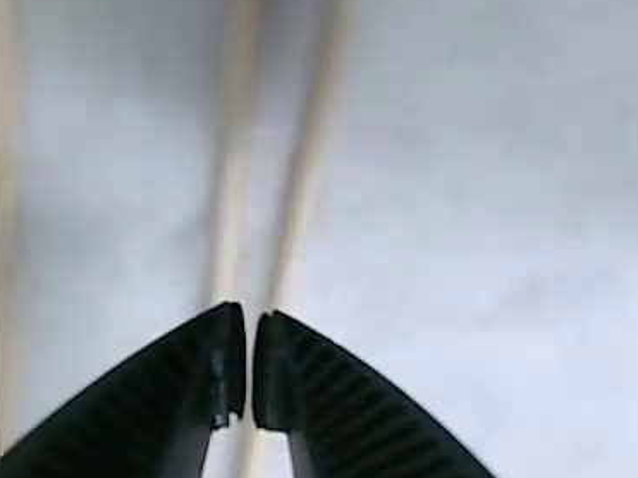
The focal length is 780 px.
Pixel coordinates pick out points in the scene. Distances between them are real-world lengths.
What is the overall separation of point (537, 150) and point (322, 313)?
0.187ft

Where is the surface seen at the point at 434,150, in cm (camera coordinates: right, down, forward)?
(2.4, -1.8, 16.3)

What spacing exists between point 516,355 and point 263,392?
0.073 metres

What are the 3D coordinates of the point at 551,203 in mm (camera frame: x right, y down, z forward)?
(49, -7, 169)

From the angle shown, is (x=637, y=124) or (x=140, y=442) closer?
(x=140, y=442)

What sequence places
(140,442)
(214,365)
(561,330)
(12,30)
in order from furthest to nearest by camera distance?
1. (561,330)
2. (12,30)
3. (214,365)
4. (140,442)

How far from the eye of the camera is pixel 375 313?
0.572 ft

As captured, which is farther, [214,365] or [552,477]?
[552,477]

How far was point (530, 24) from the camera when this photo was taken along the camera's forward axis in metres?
0.156

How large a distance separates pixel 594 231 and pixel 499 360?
0.035 m

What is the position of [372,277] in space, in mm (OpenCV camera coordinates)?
(12, 8, 171)

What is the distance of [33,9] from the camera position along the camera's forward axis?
0.484 feet

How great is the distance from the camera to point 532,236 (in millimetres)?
171

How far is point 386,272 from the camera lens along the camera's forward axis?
0.171 meters

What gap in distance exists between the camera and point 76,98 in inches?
6.05

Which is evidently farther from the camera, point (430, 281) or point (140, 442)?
point (430, 281)

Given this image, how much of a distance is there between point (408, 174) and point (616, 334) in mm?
61

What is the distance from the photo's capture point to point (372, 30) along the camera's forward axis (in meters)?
0.154

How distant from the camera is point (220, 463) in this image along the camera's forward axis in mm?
184

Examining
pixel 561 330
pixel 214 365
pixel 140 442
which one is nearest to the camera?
pixel 140 442

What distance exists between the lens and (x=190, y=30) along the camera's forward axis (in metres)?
0.151

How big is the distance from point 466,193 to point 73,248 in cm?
8.4
